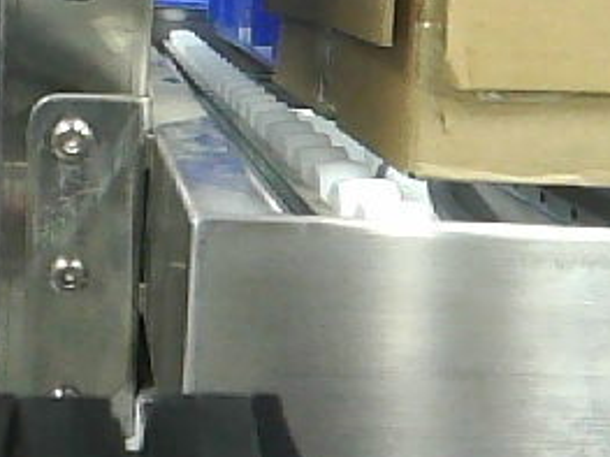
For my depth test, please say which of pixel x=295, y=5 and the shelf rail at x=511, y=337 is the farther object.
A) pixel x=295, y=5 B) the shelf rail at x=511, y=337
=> A
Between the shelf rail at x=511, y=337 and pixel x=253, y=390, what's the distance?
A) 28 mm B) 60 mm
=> B
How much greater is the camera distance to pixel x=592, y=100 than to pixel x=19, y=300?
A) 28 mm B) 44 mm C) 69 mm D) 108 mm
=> D
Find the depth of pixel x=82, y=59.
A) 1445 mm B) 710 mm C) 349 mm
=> C
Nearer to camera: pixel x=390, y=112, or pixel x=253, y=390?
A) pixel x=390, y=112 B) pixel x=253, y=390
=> B
